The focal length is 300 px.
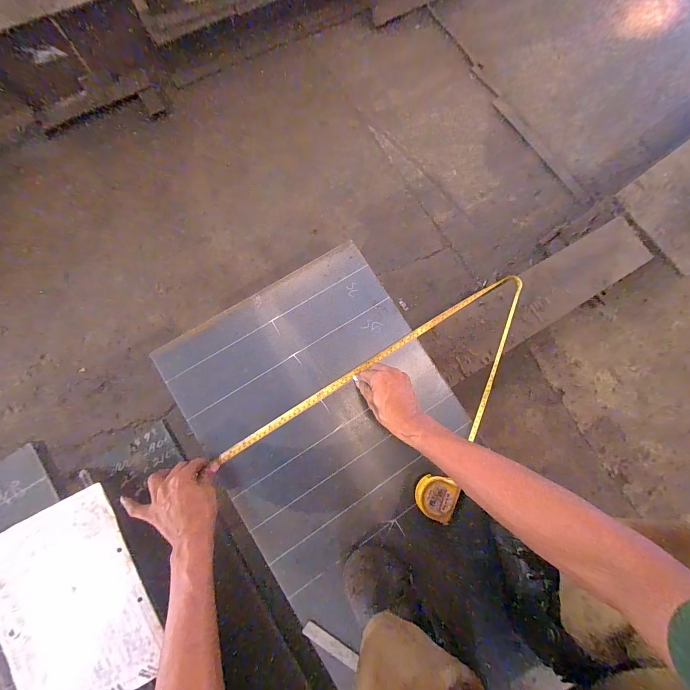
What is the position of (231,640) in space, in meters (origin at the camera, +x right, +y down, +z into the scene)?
(-0.133, 0.347, 0.357)

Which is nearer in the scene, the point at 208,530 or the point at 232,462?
the point at 208,530

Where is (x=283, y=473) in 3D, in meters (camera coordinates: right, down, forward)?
(-0.104, 0.219, 0.519)

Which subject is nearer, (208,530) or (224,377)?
(208,530)

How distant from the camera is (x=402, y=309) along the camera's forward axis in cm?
137.7

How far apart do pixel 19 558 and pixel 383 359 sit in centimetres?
61.8

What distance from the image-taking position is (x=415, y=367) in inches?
21.64

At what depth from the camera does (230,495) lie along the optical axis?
48.7 cm

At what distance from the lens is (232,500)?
48.7 cm

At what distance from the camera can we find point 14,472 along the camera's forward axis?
1.532ft

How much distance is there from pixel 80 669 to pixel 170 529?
265 mm

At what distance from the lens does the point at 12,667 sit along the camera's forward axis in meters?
0.434

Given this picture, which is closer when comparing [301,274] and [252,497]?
[252,497]

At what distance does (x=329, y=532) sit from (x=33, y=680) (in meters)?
0.454

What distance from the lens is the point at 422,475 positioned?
518mm

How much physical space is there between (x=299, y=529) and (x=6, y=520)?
17.32 inches

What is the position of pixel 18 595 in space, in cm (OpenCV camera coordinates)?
(-46.8, 35.9, 43.6)

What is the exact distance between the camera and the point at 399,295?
1.388 m

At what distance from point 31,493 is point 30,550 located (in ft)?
0.257

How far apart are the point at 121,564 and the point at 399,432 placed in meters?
0.460

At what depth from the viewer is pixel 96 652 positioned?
1.443 ft
